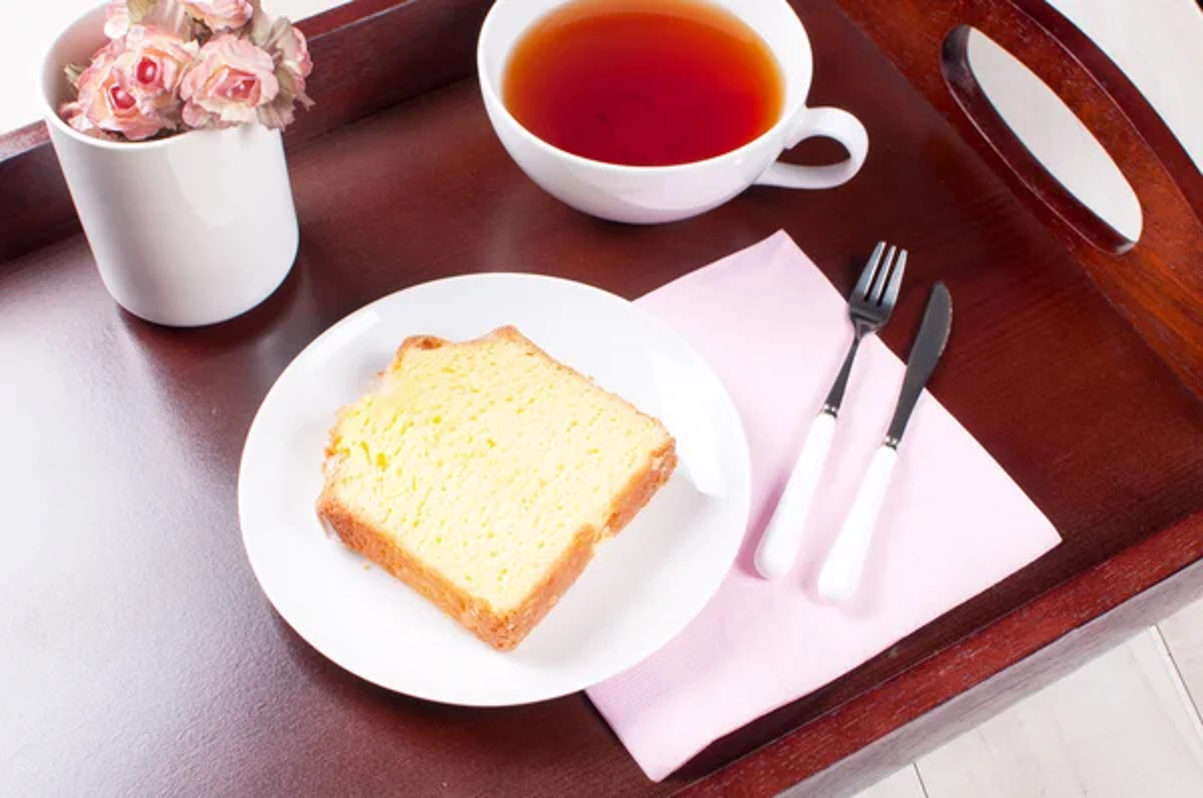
The camera's distance to the knife at pixel (887, 456) comes out to 72.9cm.
The width of the white plate at pixel (620, 568) is 17.6cm.
